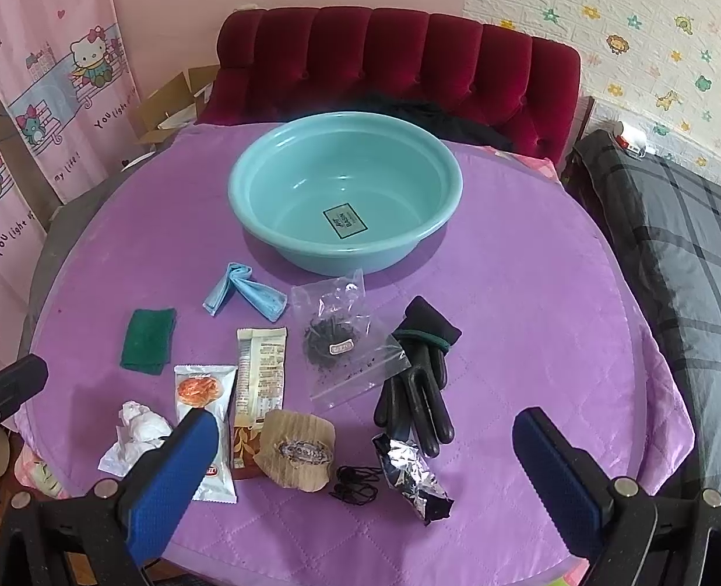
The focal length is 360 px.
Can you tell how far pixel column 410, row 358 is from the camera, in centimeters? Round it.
Close to 32 cm.
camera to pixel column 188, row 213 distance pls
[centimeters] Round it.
48 cm or so.
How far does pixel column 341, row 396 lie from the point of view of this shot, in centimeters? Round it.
It's 32 cm away.
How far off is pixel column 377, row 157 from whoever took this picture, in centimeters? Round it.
49 cm.
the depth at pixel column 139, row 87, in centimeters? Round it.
Depth: 123 cm.
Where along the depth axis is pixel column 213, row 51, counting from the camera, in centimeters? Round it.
Approximately 113 cm.
